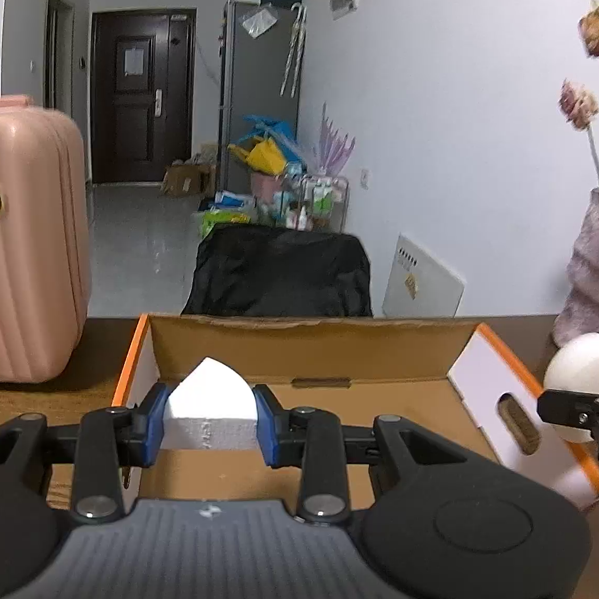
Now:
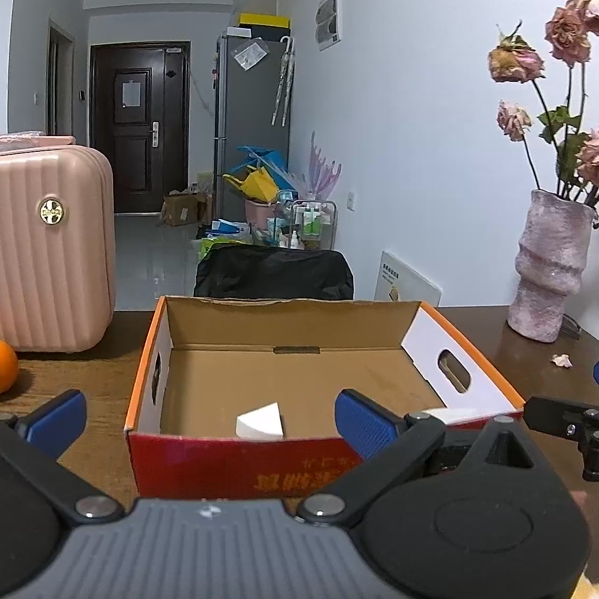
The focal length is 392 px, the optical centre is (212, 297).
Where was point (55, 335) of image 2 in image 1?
[4, 361]
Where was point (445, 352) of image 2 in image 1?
[506, 397]
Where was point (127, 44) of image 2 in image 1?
[130, 11]
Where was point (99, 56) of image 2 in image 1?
[101, 23]
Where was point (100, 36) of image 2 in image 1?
[102, 3]
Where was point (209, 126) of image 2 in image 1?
[214, 95]
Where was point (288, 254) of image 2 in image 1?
[297, 236]
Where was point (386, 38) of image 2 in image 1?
[409, 7]
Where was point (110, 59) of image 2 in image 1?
[113, 26]
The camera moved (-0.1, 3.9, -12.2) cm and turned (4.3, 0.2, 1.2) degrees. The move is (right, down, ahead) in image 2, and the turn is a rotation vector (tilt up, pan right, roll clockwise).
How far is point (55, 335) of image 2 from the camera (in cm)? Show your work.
Match in image 1: (4, 361)
Lens distortion: too large to triangulate
Estimated depth ≈ 41.4 cm
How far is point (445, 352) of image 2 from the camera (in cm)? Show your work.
Match in image 1: (506, 397)
Lens distortion: too large to triangulate
Estimated depth ≈ 38.5 cm
